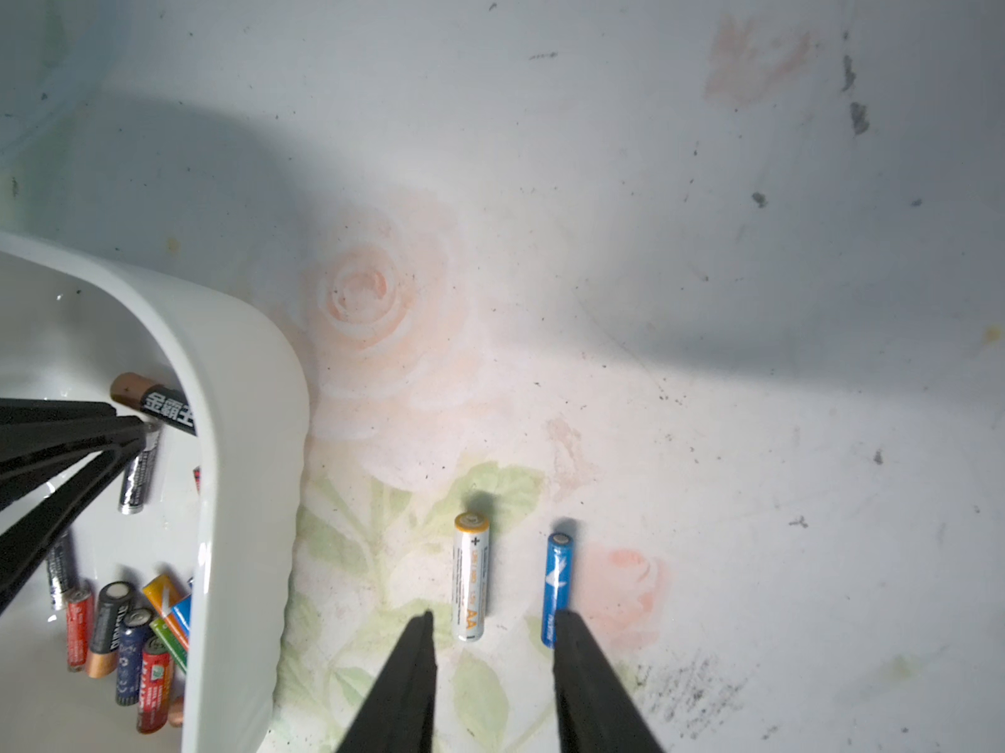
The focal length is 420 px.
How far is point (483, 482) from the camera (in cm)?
17.6
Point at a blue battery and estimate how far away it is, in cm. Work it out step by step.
Pixel: (557, 587)
Edges: (552, 647), (561, 531)
Apparent size = √((561 − 552)² + (647 − 531)²) = 116 px
True size ≈ 4.4 cm
Distance = focal length × true size ÷ apparent size = 420 × 4.4 ÷ 116 = 15.9 cm
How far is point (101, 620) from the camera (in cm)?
21.5
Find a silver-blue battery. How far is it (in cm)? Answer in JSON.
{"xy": [139, 475], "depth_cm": 20.7}
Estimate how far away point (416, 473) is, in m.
0.181
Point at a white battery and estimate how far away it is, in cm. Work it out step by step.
Pixel: (472, 573)
Edges: (468, 641), (472, 511)
Apparent size = √((472 − 468)² + (641 − 511)²) = 130 px
True size ≈ 5.1 cm
Distance = focal length × true size ÷ apparent size = 420 × 5.1 ÷ 130 = 16.5 cm
